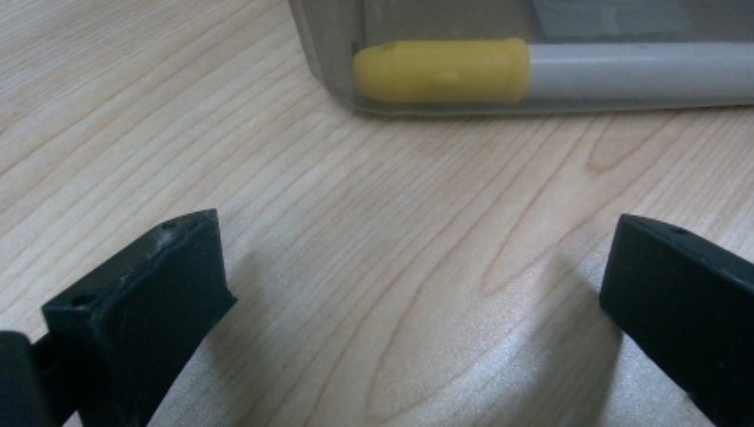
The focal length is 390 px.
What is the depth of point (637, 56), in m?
0.104
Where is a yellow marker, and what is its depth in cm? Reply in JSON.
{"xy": [406, 72], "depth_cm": 10.3}
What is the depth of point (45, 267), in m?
0.099
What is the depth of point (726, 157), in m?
0.117
